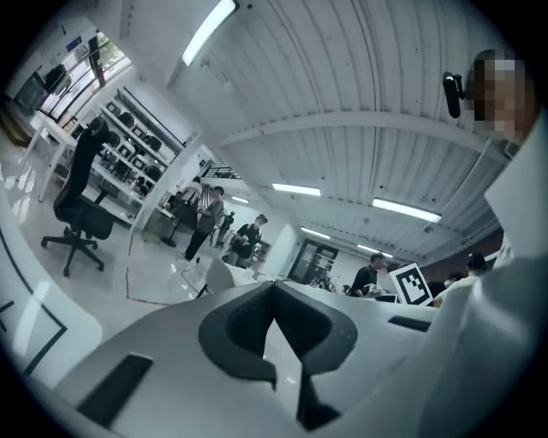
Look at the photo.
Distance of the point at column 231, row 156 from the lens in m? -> approx. 3.38 m
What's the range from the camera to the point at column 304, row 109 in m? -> approx. 1.51 m
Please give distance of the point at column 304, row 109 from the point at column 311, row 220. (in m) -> approx. 3.90 m
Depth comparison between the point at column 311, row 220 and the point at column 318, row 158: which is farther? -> the point at column 311, row 220
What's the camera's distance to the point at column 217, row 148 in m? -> approx. 3.00 m
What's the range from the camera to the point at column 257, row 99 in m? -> approx. 1.63 m
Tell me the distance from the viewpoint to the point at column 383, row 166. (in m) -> approx. 1.61 m
